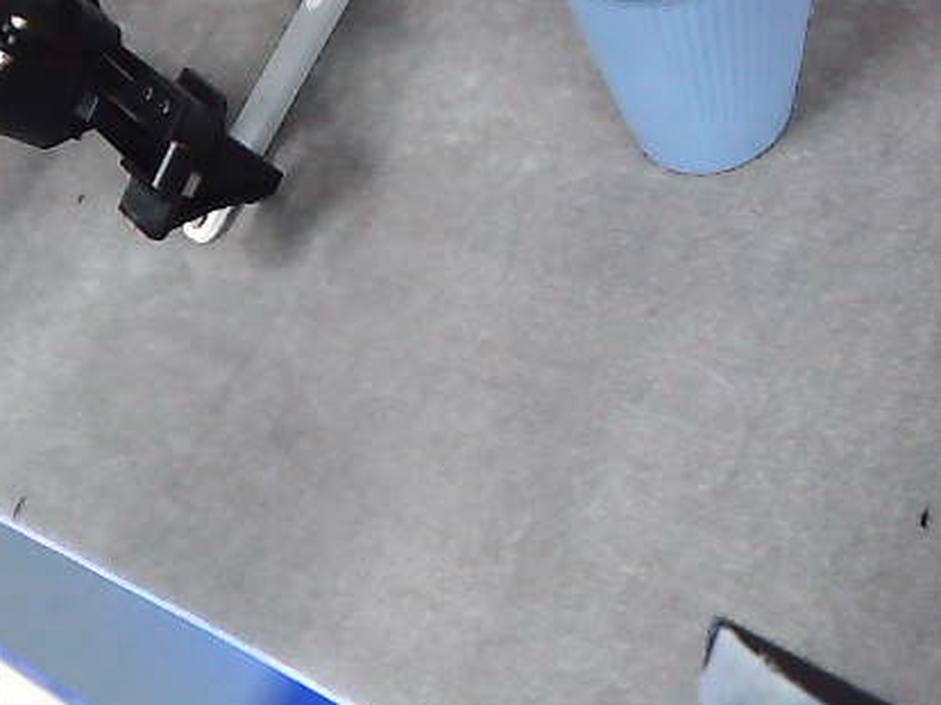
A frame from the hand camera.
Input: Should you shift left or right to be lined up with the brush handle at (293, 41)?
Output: left
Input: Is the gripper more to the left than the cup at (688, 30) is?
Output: yes
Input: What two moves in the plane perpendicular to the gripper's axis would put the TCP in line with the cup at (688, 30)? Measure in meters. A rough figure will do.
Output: right 0.10, up 0.08
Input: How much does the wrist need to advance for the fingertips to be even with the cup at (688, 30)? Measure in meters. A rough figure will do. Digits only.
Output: 0.20
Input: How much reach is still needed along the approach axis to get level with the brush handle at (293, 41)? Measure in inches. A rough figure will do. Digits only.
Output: 15
